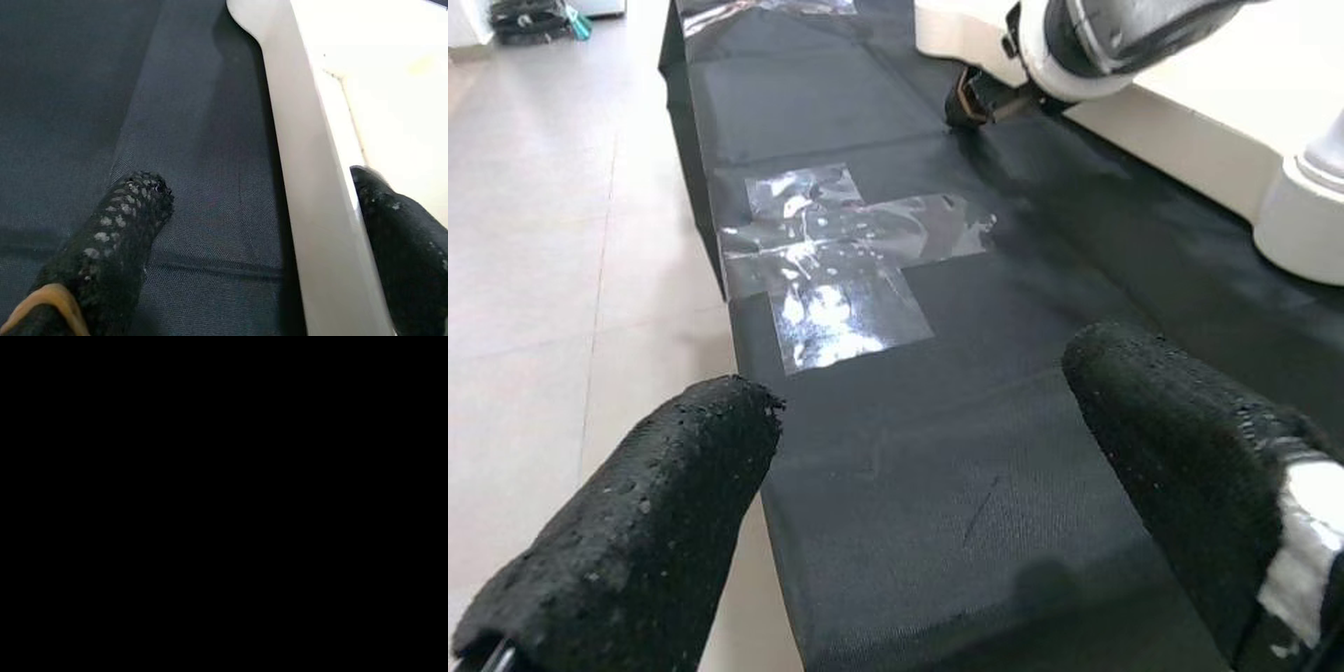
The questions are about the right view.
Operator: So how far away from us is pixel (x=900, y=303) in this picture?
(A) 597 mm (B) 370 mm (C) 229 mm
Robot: C
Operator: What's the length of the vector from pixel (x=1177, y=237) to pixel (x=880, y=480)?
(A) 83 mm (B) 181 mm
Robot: B
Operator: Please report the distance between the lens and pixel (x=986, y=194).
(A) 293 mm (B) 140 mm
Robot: A
